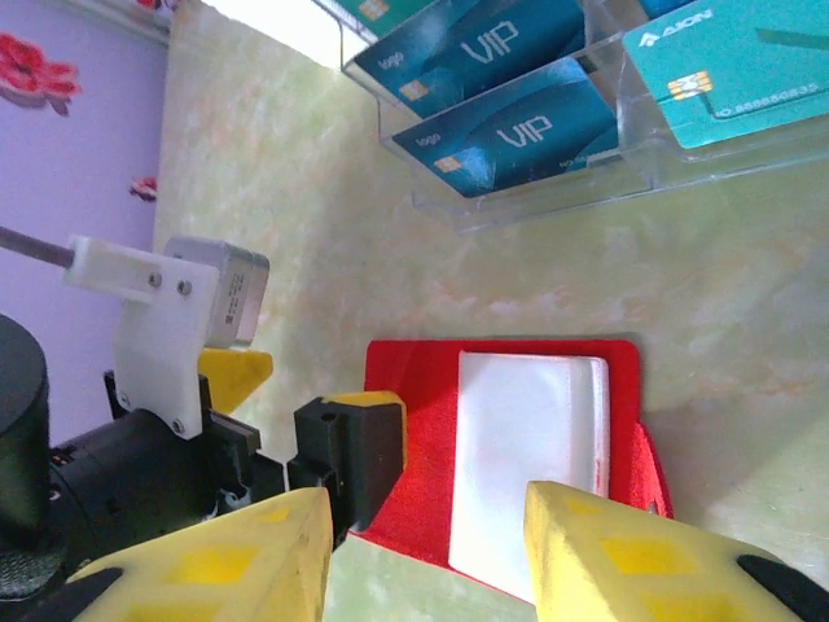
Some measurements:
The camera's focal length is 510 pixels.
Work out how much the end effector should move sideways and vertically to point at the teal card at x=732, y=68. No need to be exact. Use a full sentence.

To center the teal card at x=732, y=68 on the tool axis, the gripper moves 9cm to the right and 8cm up.

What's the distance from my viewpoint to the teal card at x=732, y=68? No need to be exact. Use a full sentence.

The teal card at x=732, y=68 appears at a camera distance of 14cm.

